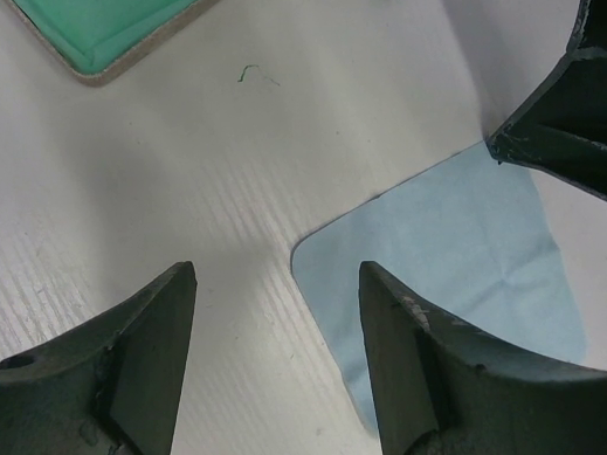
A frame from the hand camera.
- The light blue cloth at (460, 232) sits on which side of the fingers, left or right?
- Relative to the end effector, the light blue cloth at (460, 232) falls on the right.
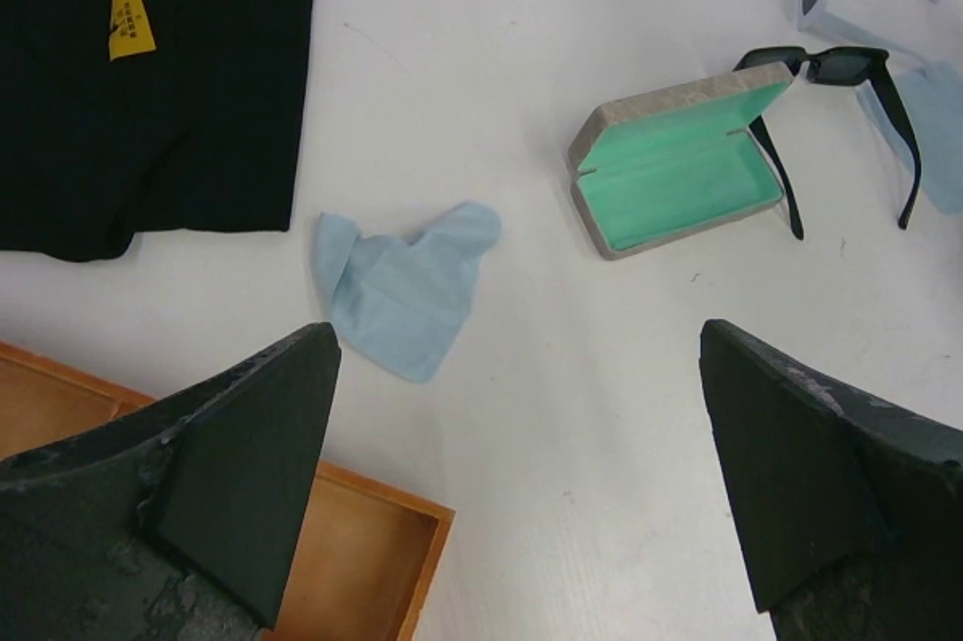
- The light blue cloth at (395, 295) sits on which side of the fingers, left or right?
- Relative to the end effector, the light blue cloth at (395, 295) falls on the left.
